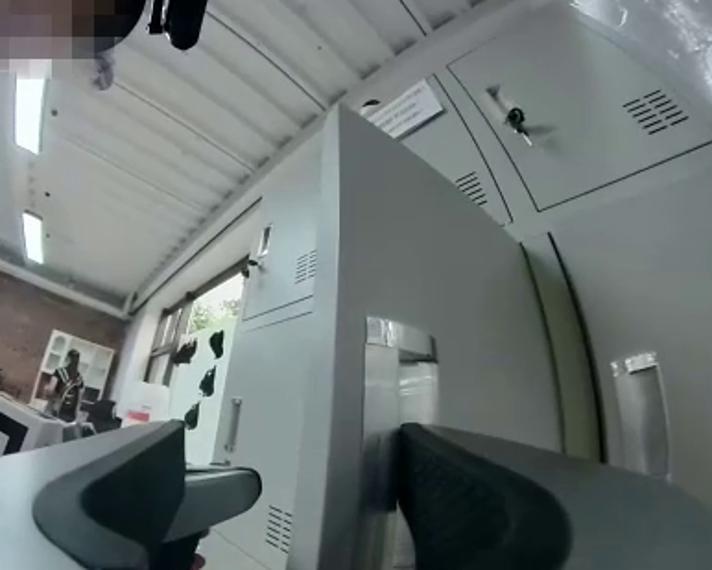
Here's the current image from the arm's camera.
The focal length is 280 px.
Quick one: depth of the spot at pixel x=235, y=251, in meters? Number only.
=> 2.34
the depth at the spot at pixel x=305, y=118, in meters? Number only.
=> 1.63
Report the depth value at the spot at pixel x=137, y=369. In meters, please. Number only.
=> 2.84
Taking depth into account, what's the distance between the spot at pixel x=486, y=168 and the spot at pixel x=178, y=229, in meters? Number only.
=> 2.88
